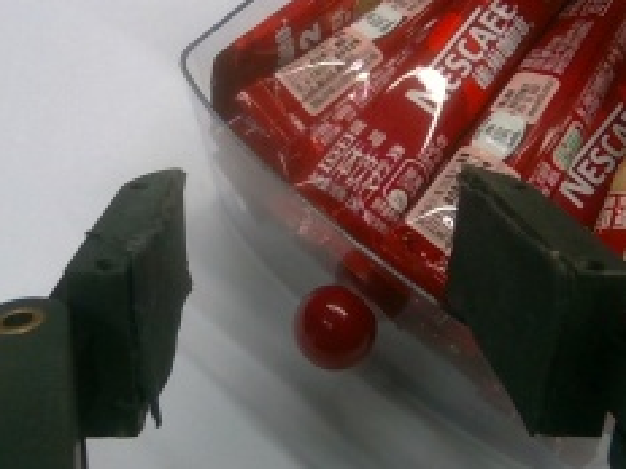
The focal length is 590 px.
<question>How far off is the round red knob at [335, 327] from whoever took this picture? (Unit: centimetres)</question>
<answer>11.7 cm</answer>
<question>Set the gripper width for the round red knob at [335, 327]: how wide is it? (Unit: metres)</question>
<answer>0.017 m</answer>
